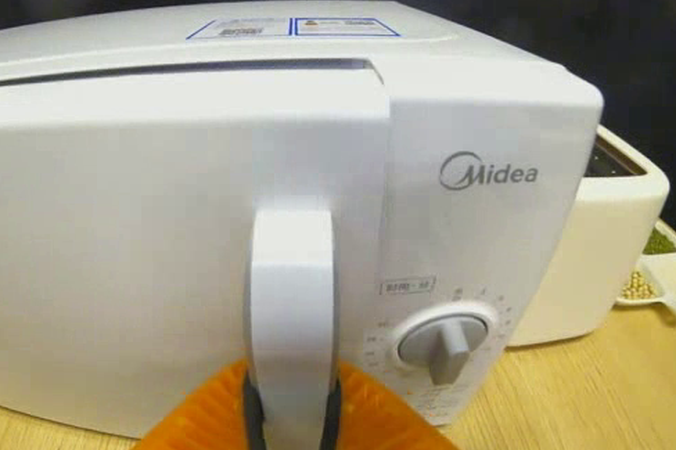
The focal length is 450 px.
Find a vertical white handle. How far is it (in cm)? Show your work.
Pixel: (292, 313)
Edge pixels: (250, 340), (332, 338)
Span in the image = √((332 − 250)² + (340 − 338)²) = 82 px
True span ≈ 2.0 cm
Distance from the camera = focal length × true span ÷ span in the image = 450 × 2.0 ÷ 82 = 11.0 cm
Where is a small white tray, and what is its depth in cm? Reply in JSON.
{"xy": [669, 273], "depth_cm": 30.7}
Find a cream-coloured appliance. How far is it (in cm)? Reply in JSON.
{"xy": [607, 244], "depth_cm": 22.6}
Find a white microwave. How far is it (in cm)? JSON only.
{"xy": [79, 244], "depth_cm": 13.1}
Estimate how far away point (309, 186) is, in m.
0.12
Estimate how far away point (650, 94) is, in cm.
55.6
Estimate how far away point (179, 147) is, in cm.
11.3
